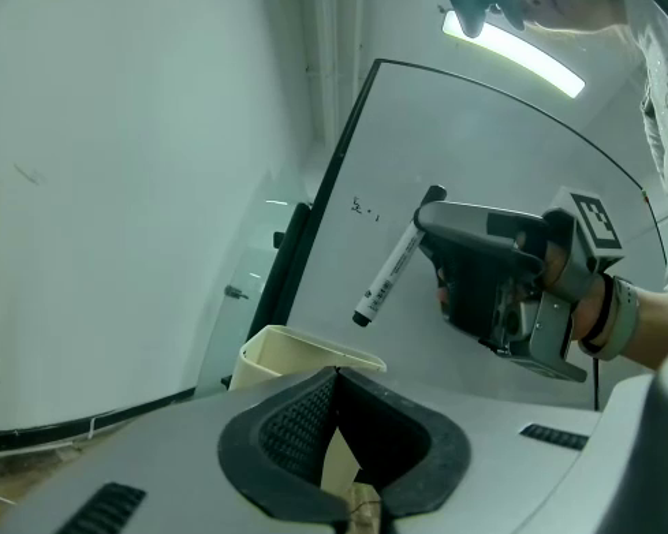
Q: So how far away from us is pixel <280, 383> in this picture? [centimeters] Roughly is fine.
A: approx. 9 centimetres
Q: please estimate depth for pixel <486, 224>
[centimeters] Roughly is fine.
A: approx. 13 centimetres
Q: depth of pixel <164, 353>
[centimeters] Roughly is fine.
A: approx. 123 centimetres
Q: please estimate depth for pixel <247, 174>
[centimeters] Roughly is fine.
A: approx. 168 centimetres
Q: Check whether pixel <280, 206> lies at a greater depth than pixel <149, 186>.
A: yes
